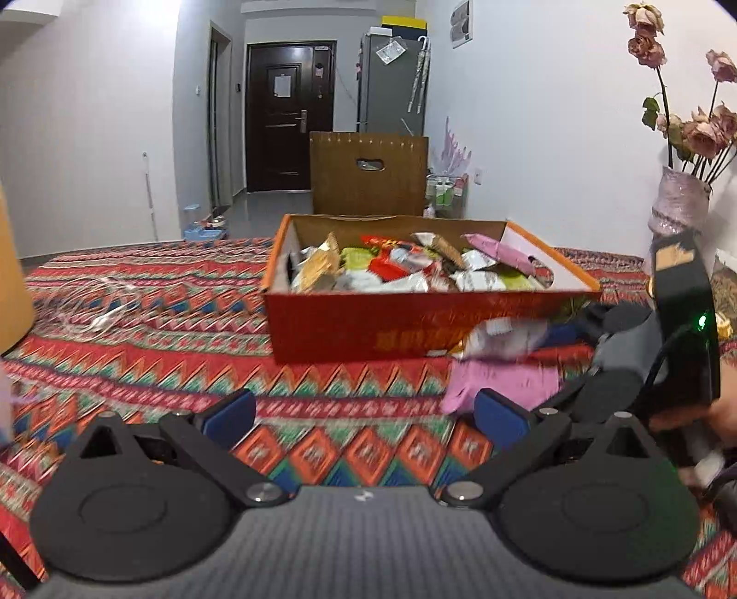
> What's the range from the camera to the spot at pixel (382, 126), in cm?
264.2cm
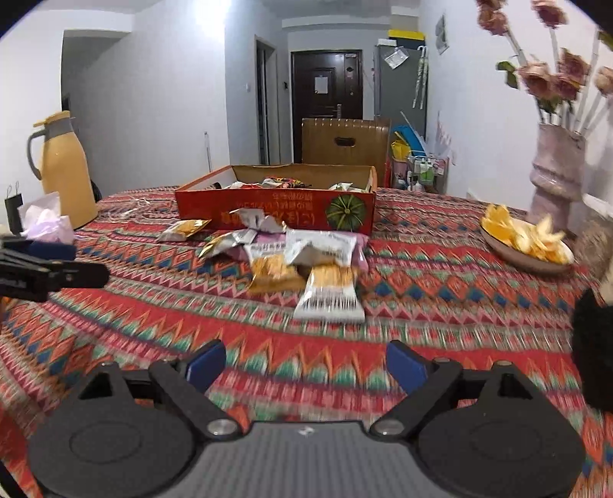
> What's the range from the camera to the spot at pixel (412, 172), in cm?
195.2cm
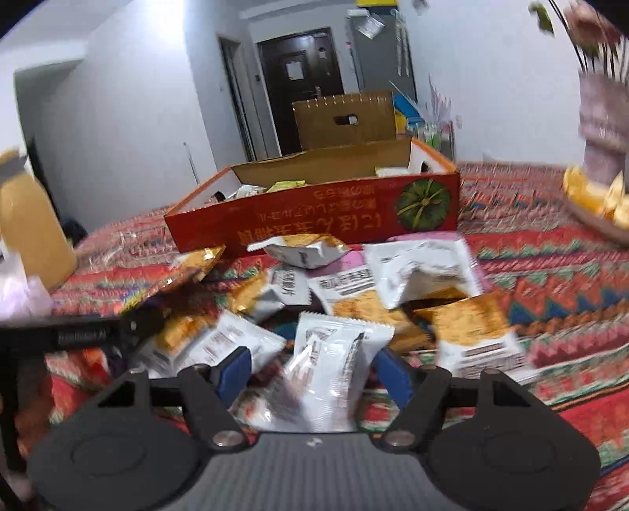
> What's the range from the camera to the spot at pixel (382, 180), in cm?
25.9cm
